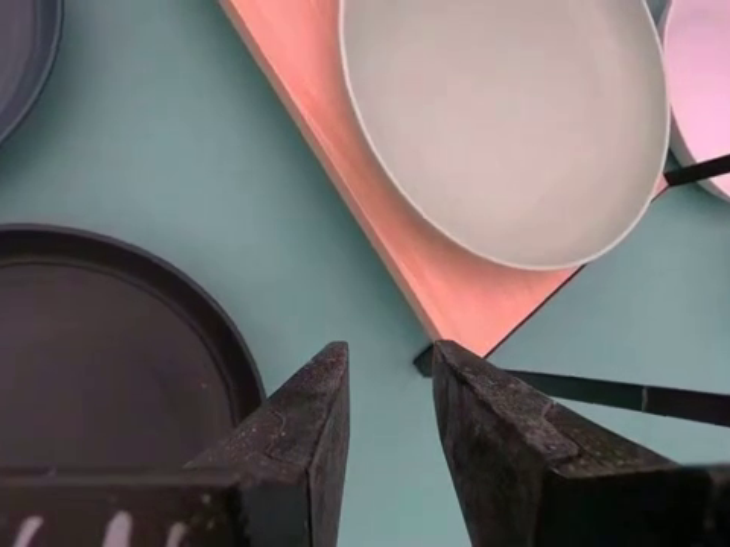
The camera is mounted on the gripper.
Input: The spot at pixel [79, 458] and the spot at pixel [151, 164]: distance?
[a] 138 mm [b] 74 mm
Output: a
Input: The spot at pixel [717, 169] and the spot at pixel [326, 236]: distance?
[a] 326 mm [b] 227 mm
Output: b
Input: The spot at pixel [543, 128] and the spot at pixel [137, 357]: distance?
[a] 62 mm [b] 125 mm [c] 251 mm
Output: c
Input: The spot at pixel [137, 357] or the spot at pixel [717, 169]: which one is farther away from the camera?
[a] the spot at pixel [137, 357] [b] the spot at pixel [717, 169]
Output: b
